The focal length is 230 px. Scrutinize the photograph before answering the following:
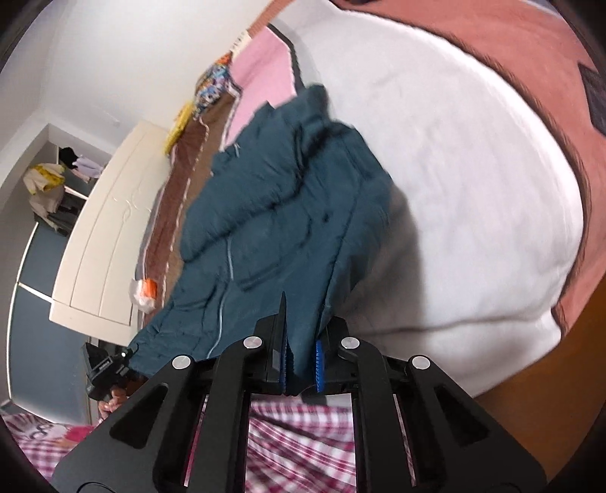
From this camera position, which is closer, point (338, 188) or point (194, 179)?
point (338, 188)

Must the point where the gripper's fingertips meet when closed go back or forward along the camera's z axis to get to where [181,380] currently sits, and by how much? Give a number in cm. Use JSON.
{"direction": "back", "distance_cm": 7.5}

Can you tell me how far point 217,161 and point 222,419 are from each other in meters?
0.668

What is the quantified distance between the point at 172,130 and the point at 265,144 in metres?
1.460

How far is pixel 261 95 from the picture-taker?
27.21 inches

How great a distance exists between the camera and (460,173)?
17.7 centimetres

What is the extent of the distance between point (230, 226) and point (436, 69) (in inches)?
16.99

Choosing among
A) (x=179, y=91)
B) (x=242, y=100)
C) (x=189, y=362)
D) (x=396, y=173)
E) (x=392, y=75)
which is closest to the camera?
(x=189, y=362)

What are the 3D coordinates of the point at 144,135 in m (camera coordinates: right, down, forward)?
(-1.295, -0.883, 1.441)

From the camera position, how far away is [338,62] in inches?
16.17

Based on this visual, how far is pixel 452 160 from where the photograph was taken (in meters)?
0.186

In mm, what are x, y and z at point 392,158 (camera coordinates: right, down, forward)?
(110, -99, 244)

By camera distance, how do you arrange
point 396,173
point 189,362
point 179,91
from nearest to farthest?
1. point 189,362
2. point 396,173
3. point 179,91

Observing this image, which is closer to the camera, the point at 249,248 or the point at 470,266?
the point at 470,266

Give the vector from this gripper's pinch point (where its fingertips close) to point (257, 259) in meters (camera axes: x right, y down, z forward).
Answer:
(-0.059, -0.011, 0.188)

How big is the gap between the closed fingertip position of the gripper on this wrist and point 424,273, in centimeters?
12.3

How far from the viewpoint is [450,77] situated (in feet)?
0.658

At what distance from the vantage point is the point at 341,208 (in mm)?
243

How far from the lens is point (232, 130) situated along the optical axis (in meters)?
0.757

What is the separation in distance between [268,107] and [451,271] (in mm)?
535

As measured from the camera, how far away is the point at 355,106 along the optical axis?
32.0 centimetres

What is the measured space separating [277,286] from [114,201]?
1.492m

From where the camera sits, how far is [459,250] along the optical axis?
0.537 feet

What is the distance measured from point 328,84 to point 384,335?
470mm

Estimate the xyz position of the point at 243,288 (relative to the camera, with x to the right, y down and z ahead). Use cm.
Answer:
(-8.1, 6.7, 32.4)

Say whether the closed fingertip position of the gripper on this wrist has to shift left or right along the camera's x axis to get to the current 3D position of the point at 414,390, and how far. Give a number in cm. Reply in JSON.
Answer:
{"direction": "right", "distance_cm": 3.4}

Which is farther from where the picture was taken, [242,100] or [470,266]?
[242,100]
